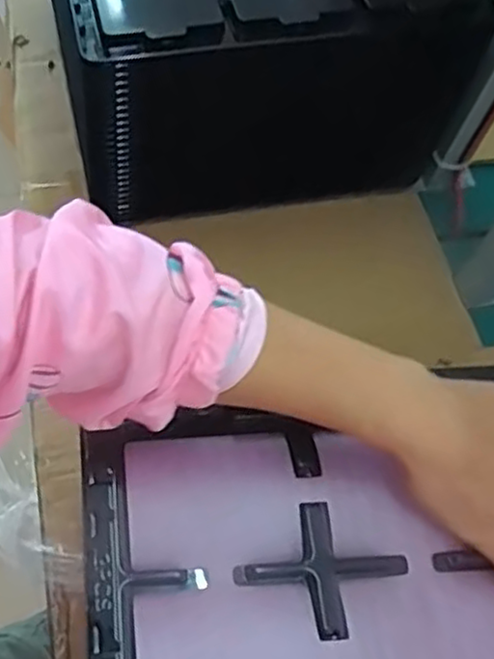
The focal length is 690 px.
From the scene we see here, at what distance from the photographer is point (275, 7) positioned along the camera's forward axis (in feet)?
1.861

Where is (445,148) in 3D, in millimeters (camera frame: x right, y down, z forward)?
(188, -174, 722)

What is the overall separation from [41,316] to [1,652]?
59.9cm

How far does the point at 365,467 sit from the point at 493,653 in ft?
0.353

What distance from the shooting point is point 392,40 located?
59.8 centimetres

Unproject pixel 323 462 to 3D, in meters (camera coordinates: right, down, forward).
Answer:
(0.040, 0.073, 0.383)

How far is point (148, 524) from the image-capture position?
1.146 feet

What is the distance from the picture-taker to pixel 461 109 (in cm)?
67.7

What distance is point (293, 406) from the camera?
331 millimetres

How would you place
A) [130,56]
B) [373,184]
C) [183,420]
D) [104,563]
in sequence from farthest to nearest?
[373,184], [130,56], [183,420], [104,563]

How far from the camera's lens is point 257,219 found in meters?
0.727

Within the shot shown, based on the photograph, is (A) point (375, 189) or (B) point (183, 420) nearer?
(B) point (183, 420)

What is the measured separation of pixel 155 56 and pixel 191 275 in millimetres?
288

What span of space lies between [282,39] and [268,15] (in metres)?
0.026

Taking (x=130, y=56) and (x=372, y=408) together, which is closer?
(x=372, y=408)

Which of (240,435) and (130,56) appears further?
(130,56)

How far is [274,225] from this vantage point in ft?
2.414

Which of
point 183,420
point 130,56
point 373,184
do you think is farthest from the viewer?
point 373,184

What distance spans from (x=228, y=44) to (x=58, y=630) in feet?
1.528

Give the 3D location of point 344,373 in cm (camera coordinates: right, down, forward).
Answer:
(4.5, 2.2, 33.8)

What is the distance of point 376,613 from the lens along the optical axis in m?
0.351

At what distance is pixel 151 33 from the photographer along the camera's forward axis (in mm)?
530

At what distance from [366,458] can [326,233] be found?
387 millimetres
